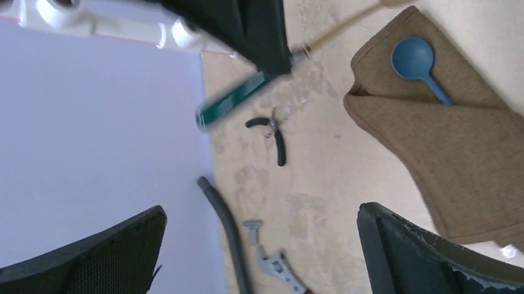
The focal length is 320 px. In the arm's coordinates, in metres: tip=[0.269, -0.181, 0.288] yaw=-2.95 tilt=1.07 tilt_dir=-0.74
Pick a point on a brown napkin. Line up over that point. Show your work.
Brown napkin: at (507, 193)
Going straight down, the gripper lands at: (459, 176)
Gap right in the image: about 0.039 m
Gap up in the image: about -0.014 m
Image right, in the arm's axes = (cos(yaw), sin(yaw)) = (cos(-2.95), sin(-2.95)) = (-0.982, -0.190)
Image up, in the arm's axes = (-sin(yaw), cos(yaw)) = (0.190, -0.982)
Move = gap right * image right + gap up * image up = 0.039 * (-0.982, -0.190) + (-0.014) * (0.190, -0.982) = (-0.041, 0.006) m
New position = tip + move = (0.269, -0.181) + (-0.041, 0.006) = (0.228, -0.175) m
Length of the move = sqrt((-0.041)^2 + 0.006^2) = 0.041 m
Already lined up (within 0.02 m)? 0.041 >= 0.02, so no
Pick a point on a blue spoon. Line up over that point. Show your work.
Blue spoon: at (412, 55)
Going straight down, the gripper lands at: (459, 176)
Gap right in the image: about -0.048 m
Gap up in the image: about 0.125 m
Image right, in the arm's axes = (cos(yaw), sin(yaw)) = (cos(-2.95), sin(-2.95)) = (-0.982, -0.190)
Image up, in the arm's axes = (-sin(yaw), cos(yaw)) = (0.190, -0.982)
Move = gap right * image right + gap up * image up = -0.048 * (-0.982, -0.190) + 0.125 * (0.190, -0.982) = (0.071, -0.114) m
New position = tip + move = (0.269, -0.181) + (0.071, -0.114) = (0.340, -0.295) m
Length of the move = sqrt(0.071^2 + (-0.114)^2) = 0.134 m
Already lined up (within 0.02 m)? 0.134 >= 0.02, so no
